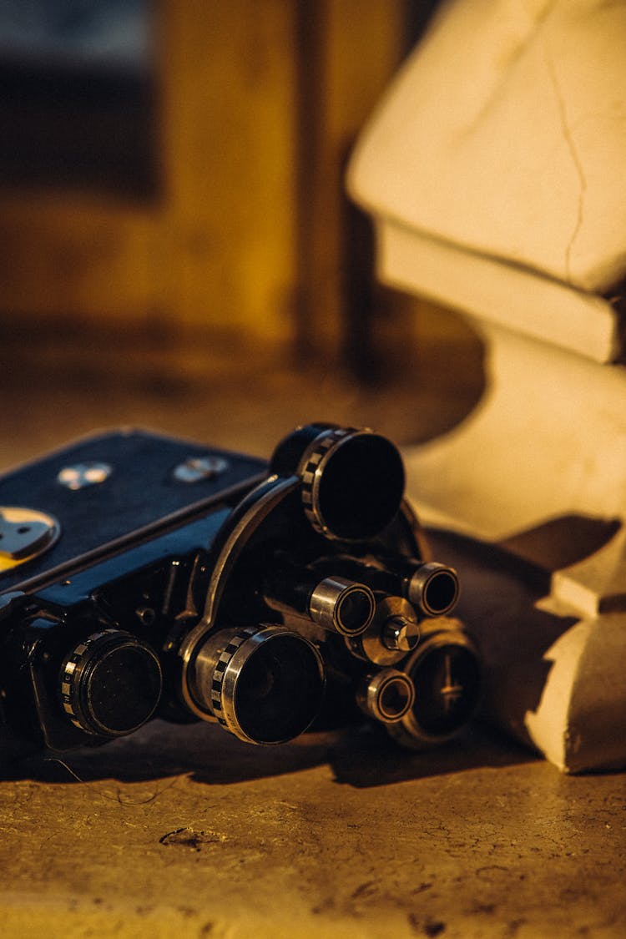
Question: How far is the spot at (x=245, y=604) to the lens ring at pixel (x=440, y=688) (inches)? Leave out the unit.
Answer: 2.4

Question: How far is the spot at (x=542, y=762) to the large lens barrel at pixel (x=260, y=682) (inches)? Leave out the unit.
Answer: 4.0

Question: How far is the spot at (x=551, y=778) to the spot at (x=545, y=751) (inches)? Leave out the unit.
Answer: 0.4

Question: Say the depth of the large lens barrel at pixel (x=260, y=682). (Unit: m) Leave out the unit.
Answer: 0.467

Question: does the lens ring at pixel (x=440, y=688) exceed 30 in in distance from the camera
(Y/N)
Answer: N.

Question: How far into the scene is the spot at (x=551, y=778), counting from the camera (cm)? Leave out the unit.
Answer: 51.1

